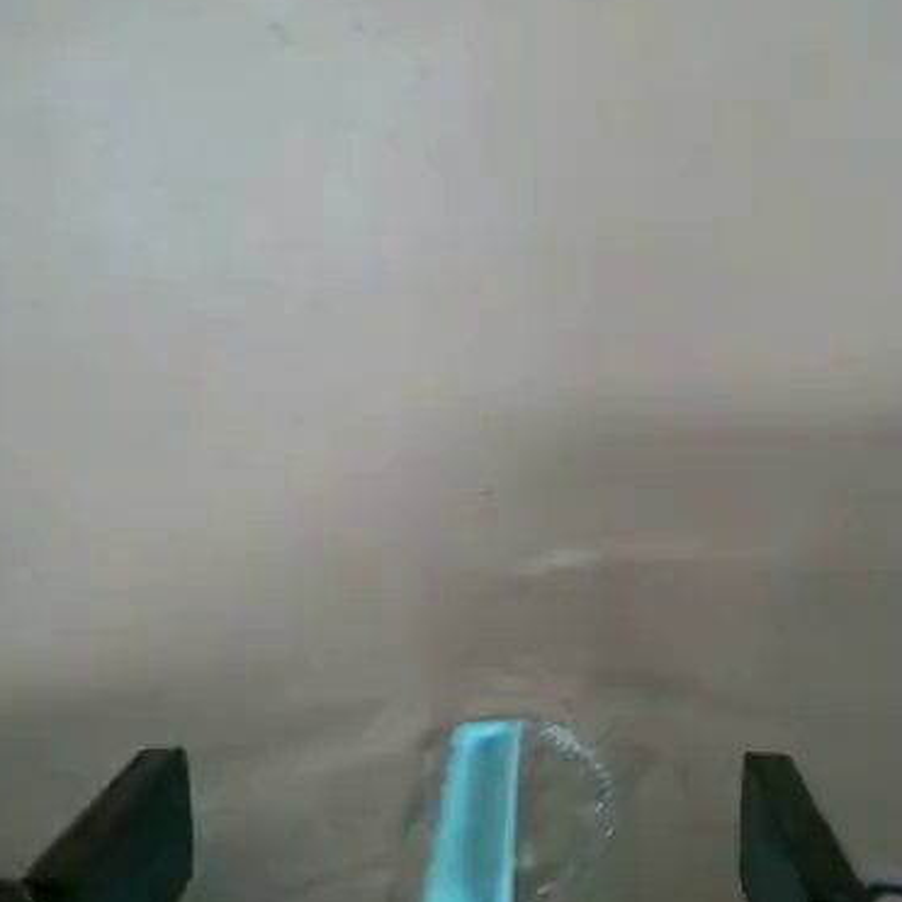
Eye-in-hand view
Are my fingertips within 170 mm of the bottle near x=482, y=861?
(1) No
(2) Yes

(2)

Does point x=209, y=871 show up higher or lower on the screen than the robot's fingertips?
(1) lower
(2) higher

(1)

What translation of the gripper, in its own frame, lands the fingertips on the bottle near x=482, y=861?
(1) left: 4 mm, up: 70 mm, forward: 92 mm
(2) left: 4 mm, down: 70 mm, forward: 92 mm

(2)

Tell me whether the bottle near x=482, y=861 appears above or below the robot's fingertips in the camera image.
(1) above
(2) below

(2)

